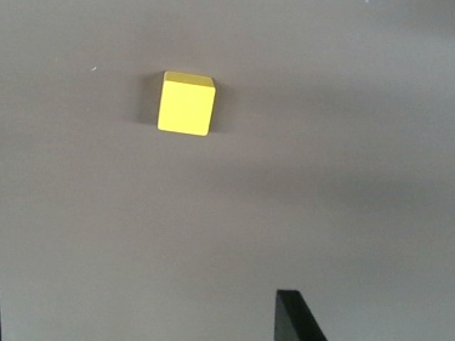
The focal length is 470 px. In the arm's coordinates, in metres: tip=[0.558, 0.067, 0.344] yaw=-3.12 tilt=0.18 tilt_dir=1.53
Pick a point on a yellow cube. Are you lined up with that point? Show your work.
Yellow cube: pixel (187, 92)
Going straight down, the gripper lands at: (162, 100)
Error right in the picture ~ 0.025 m
Error up in the picture ~ 0.007 m
Picture right, in the arm's axes = (cos(yaw), sin(yaw)) = (cos(-3.12), sin(-3.12)) = (-1.000, -0.022)
Picture up, in the arm's axes = (-sin(yaw), cos(yaw)) = (0.022, -1.000)
Move = error right * picture right + error up * picture up = 0.025 * (-1.000, -0.022) + 0.007 * (0.022, -1.000) = (-0.025, -0.008) m
Goal = tip + move = (0.558, 0.067) + (-0.025, -0.008) = (0.533, 0.059) m
Distance to move = sqrt((-0.025)**2 + (-0.008)**2) = 0.026 m
Lined up (within 0.02 m)? 0.026 >= 0.02, so no
